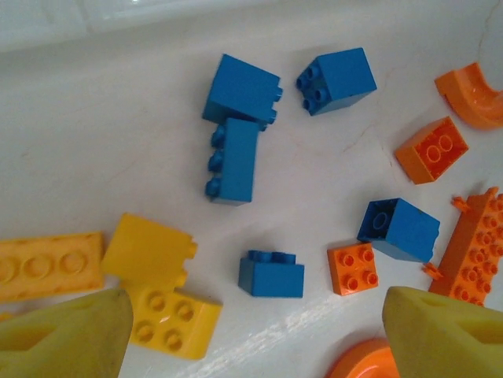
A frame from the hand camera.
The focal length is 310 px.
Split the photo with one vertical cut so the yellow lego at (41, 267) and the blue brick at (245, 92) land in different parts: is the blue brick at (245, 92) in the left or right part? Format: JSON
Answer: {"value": "right"}
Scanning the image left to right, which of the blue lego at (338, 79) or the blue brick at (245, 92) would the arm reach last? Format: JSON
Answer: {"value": "the blue lego"}
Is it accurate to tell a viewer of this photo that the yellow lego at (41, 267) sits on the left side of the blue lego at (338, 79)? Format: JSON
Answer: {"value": "yes"}
